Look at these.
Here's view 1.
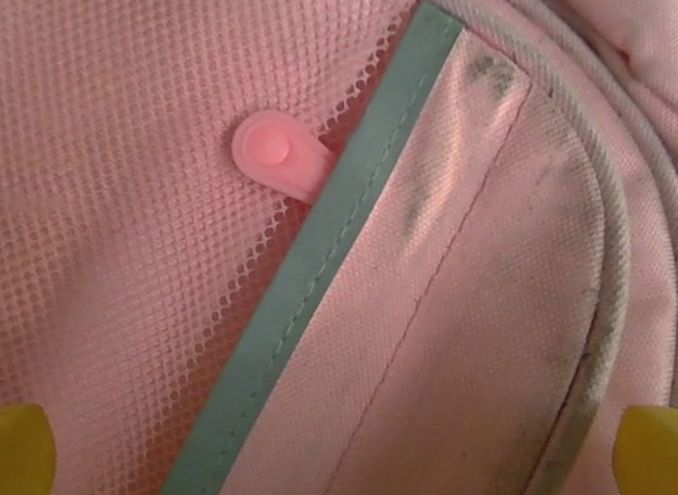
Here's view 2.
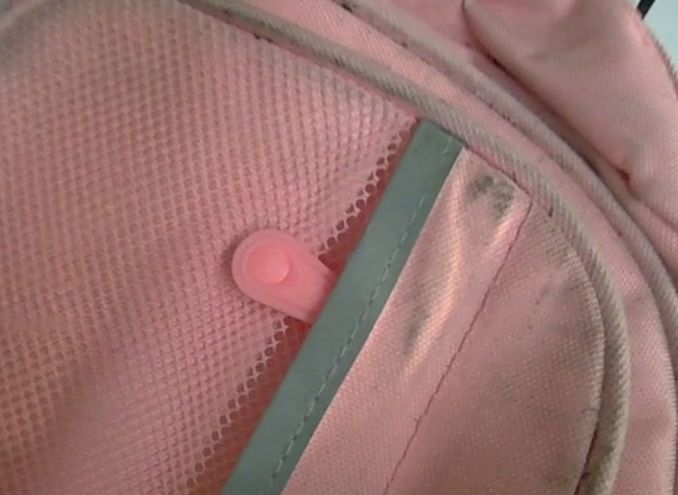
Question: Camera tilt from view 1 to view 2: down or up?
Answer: up

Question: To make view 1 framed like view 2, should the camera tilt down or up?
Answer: up

